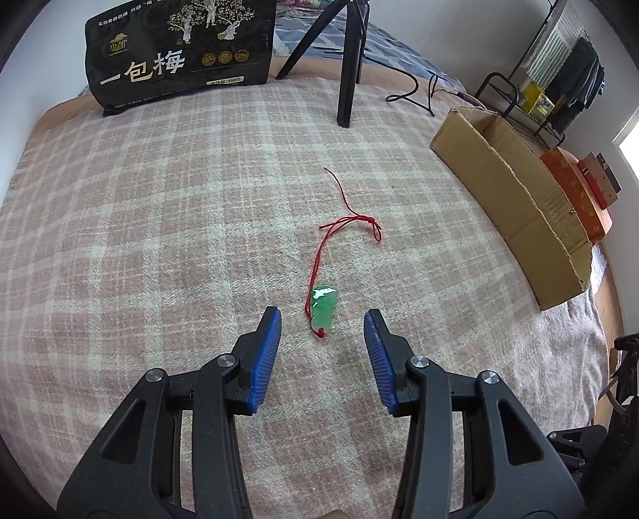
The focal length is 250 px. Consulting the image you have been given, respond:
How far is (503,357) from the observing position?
0.158 m

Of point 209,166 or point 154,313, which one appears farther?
point 209,166

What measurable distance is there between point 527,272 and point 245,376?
0.288 m

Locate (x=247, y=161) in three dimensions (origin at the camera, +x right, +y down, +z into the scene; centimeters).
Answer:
(-6.0, -7.5, 18.8)

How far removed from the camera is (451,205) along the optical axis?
0.220 m

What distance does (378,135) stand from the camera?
24.3cm

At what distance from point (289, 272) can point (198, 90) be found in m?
0.258

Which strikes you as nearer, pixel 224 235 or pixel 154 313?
pixel 154 313

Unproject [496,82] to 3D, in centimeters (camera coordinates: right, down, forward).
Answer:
(141.2, -136.4, 122.6)

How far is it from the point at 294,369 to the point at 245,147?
0.179m

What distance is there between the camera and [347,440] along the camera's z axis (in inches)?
4.50

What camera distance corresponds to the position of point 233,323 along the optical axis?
0.435ft

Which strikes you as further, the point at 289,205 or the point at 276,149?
the point at 276,149

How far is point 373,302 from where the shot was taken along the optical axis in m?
0.157

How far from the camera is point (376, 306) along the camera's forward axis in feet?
0.513

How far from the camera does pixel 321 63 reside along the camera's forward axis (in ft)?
1.045

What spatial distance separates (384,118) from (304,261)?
222 millimetres

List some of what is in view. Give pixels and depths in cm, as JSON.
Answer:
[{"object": "pink-and-cream checked blanket", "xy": [159, 222], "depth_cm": 14.8}, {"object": "green jade-like pendant", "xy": [322, 306], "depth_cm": 14.9}]
